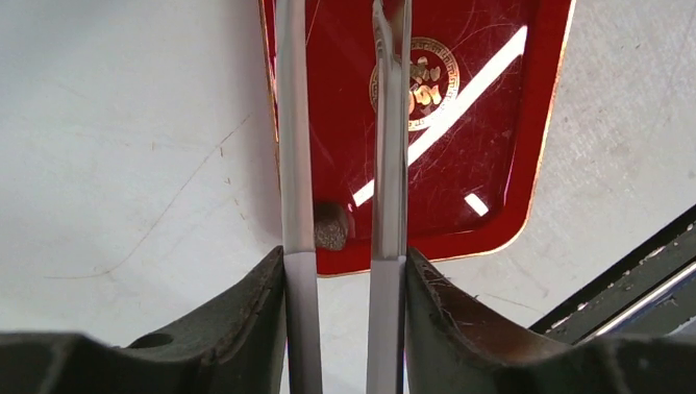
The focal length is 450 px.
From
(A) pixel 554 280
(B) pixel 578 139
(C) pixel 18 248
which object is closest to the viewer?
(C) pixel 18 248

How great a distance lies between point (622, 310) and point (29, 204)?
1.584ft

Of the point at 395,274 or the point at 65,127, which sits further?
the point at 65,127

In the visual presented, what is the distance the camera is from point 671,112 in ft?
1.034

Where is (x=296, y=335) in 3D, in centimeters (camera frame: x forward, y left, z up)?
(12.1, 1.4, -3.7)

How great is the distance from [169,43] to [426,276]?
0.191 m

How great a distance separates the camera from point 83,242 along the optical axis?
27.5cm

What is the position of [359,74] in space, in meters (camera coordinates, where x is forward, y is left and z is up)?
(0.256, -0.007, 0.070)

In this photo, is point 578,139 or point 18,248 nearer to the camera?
point 18,248

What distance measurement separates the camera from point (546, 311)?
0.396 metres

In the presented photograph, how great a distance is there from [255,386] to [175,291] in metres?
0.249

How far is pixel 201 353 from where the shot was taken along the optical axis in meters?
0.061

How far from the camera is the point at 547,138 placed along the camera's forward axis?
12.03 inches

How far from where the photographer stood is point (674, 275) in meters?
0.407

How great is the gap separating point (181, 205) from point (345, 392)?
9.02 inches

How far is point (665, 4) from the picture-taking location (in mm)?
274

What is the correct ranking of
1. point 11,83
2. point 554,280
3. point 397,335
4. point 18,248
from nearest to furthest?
point 397,335 → point 11,83 → point 18,248 → point 554,280

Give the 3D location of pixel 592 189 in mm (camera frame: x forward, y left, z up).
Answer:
(336, -186, 6)

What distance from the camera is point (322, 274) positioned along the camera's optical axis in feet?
0.975

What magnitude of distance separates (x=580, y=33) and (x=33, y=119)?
12.45 inches

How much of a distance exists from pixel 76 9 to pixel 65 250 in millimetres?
144

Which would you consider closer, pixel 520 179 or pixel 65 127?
pixel 65 127

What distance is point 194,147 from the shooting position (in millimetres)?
260
